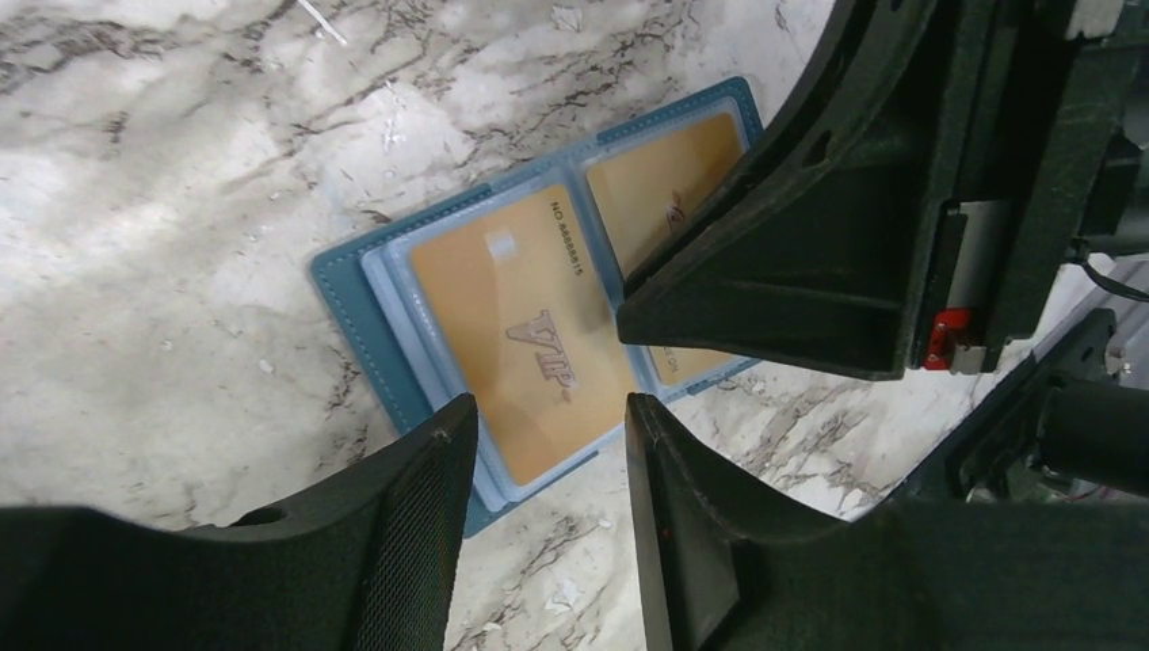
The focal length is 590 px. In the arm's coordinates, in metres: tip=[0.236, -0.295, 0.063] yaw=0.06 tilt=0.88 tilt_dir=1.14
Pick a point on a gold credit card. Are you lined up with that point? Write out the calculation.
Gold credit card: at (508, 278)
Where the gripper would land if lowered straight down: (492, 378)
Offset right in the image ≈ 0.005 m
Offset up in the image ≈ 0.031 m
Image right, in the arm's axes = (cos(yaw), sin(yaw)) = (cos(0.06), sin(0.06)) = (0.998, 0.060)
Image up, in the arm's axes = (-sin(yaw), cos(yaw)) = (-0.060, 0.998)
Move = offset right × image right + offset up × image up = 0.005 × (0.998, 0.060) + 0.031 × (-0.060, 0.998) = (0.003, 0.031) m
New position = tip + move = (0.236, -0.295) + (0.003, 0.031) = (0.239, -0.264) m
Distance to move = √(0.003² + 0.031²) = 0.031 m
Lined up (within 0.02 m)? 0.031 ≥ 0.02, so no
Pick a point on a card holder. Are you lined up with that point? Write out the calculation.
Card holder: at (472, 294)
Where the gripper would land if lowered straight down: (492, 378)
Offset right in the image ≈ -0.006 m
Offset up in the image ≈ 0.026 m
Image right, in the arm's axes = (cos(yaw), sin(yaw)) = (cos(0.06), sin(0.06)) = (0.998, 0.060)
Image up, in the arm's axes = (-sin(yaw), cos(yaw)) = (-0.060, 0.998)
Move = offset right × image right + offset up × image up = -0.006 × (0.998, 0.060) + 0.026 × (-0.060, 0.998) = (-0.008, 0.026) m
New position = tip + move = (0.236, -0.295) + (-0.008, 0.026) = (0.228, -0.269) m
Distance to move = √((-0.008)² + 0.026²) = 0.027 m
Lined up (within 0.02 m)? 0.027 ≥ 0.02, so no
